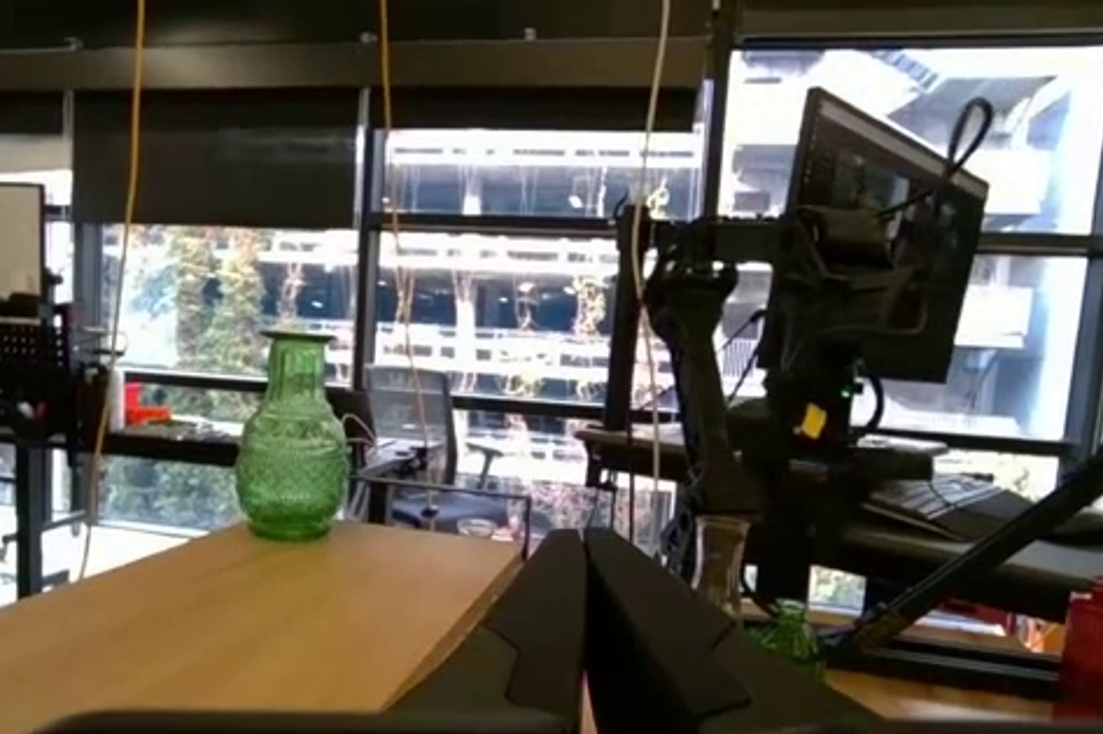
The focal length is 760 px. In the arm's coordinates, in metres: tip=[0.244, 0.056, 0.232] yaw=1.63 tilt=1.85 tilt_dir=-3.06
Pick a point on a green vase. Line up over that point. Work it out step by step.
Green vase: at (294, 455)
Spot straight below the gripper: below the picture
Gap right in the picture ≈ -0.142 m
Gap up in the picture ≈ 0.369 m
Picture right, in the arm's axes = (cos(yaw), sin(yaw)) = (cos(1.63), sin(1.63)) = (-0.059, 0.998)
Picture up, in the arm's axes = (-sin(yaw), cos(yaw)) = (-0.998, -0.059)
Move = gap right × picture right + gap up × picture up = -0.142 × (-0.059, 0.998) + 0.369 × (-0.998, -0.059) = (-0.360, -0.163) m
Goal = tip + move = (0.244, 0.056) + (-0.360, -0.163) = (-0.116, -0.107) m
Length of the move = √((-0.360)² + (-0.163)²) = 0.395 m
Lined up to begin with (within 0.02 m)? 0.395 ≥ 0.02, so no
